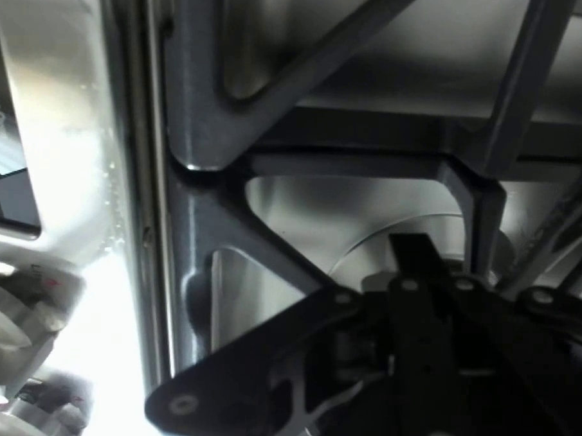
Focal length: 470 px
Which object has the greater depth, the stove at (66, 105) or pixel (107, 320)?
pixel (107, 320)
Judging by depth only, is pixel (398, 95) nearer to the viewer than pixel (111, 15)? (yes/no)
No
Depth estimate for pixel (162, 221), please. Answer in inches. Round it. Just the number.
7
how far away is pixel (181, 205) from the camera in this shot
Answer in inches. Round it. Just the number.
6
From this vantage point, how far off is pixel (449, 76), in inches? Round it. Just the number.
9
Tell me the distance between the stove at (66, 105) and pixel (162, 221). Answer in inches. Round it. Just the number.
2
